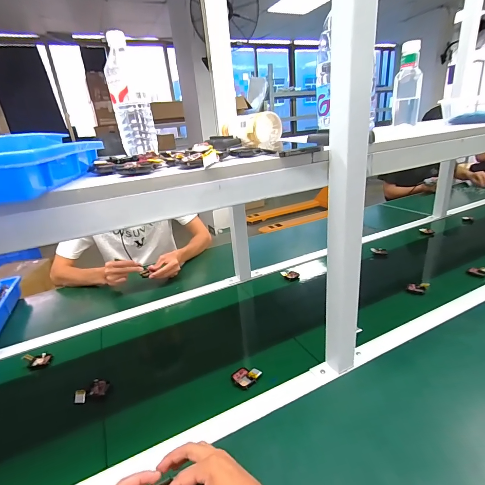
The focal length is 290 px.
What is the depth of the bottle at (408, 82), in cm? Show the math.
Edge pixels: (413, 39), (404, 124)
Actual size ≈ 22.3 cm
Size in pixels = √((413 - 404)² + (124 - 39)²) = 85 px
Depth = focal length × actual size / size in pixels = 290 × 22.3 / 85 = 76.1 cm
